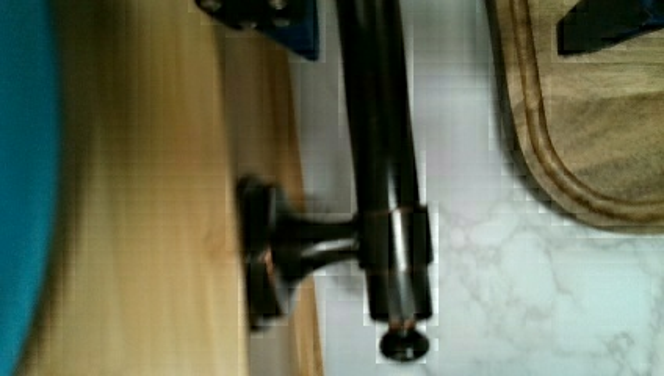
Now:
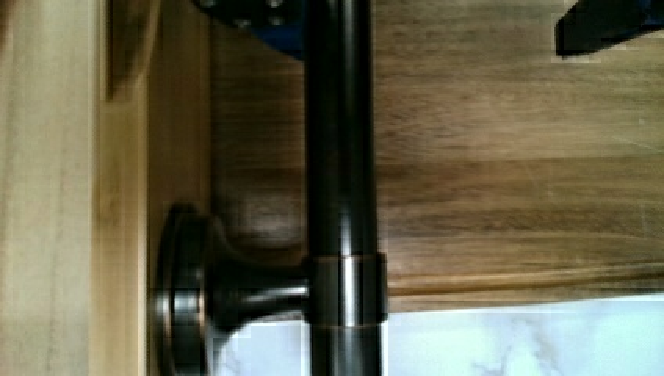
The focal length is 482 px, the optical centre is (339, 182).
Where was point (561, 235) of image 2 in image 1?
out of view
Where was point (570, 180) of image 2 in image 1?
out of view
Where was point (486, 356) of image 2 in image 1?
out of view
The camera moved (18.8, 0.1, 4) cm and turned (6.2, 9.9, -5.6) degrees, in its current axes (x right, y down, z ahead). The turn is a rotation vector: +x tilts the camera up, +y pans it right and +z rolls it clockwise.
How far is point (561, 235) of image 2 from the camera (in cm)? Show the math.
Match in image 1: out of view, so can't triangulate
Estimated depth ≈ 22.3 cm
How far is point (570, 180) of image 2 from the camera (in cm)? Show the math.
Match in image 1: out of view, so can't triangulate
Estimated depth ≈ 22.5 cm
